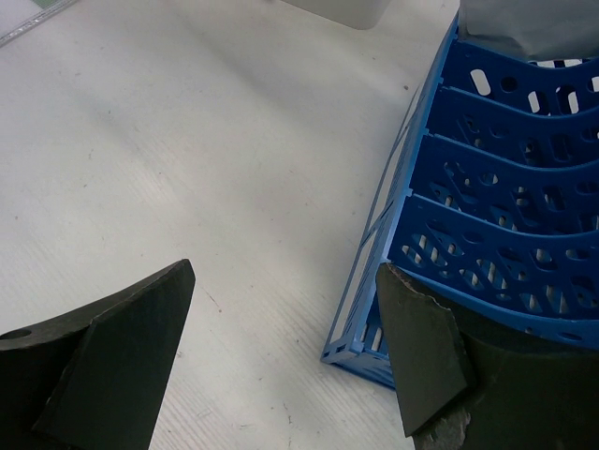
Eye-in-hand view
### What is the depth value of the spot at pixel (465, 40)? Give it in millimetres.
Roughly 296 millimetres.

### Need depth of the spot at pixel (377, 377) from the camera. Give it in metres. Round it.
0.28 metres or so.

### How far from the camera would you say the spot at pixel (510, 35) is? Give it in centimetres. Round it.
29 centimetres, roughly.

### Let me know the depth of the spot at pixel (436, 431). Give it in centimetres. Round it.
9 centimetres or so.

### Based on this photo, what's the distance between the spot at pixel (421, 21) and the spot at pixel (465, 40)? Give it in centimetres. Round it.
22 centimetres or so.

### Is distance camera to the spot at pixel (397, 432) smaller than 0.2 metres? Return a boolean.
False

